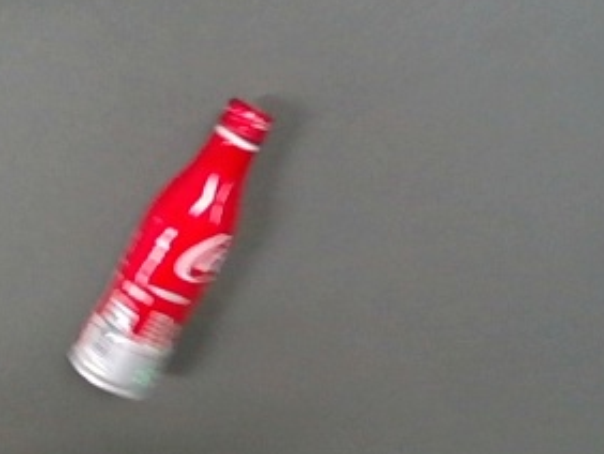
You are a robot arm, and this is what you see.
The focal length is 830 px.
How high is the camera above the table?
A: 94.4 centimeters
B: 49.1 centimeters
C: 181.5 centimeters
B
